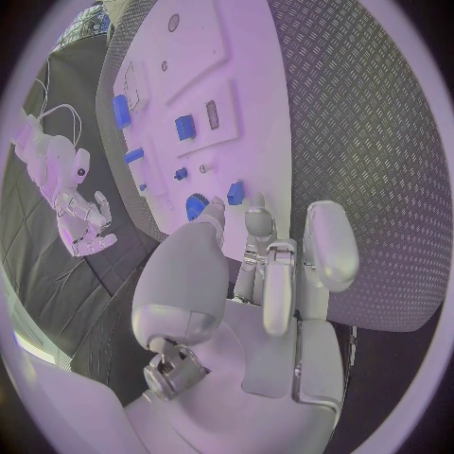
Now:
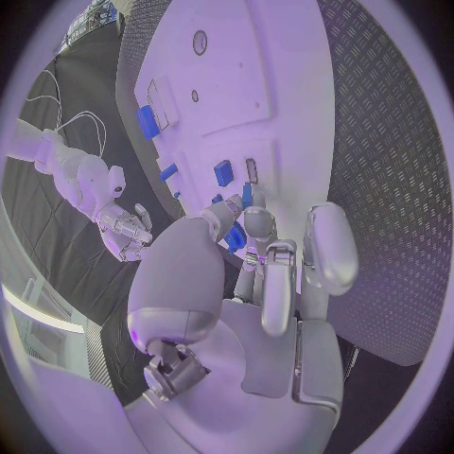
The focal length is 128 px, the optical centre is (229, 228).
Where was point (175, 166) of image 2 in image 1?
[141, 151]
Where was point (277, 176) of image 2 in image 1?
[237, 113]
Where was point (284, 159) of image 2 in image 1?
[242, 94]
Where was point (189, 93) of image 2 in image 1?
[160, 65]
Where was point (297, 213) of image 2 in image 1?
[263, 150]
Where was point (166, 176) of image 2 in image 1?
[131, 159]
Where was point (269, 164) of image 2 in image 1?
[227, 100]
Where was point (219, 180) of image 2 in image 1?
[181, 133]
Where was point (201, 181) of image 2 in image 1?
[166, 158]
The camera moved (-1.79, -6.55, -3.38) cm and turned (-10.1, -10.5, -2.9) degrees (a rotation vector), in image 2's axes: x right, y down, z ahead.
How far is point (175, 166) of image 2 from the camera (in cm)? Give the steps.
Same point in image 1: (141, 151)
Lens distortion: too large to triangulate
Depth by eye ≈ 23.6 cm
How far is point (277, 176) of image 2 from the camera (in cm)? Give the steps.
Same point in image 1: (237, 113)
Lens distortion: too large to triangulate
Depth by eye ≈ 12.1 cm
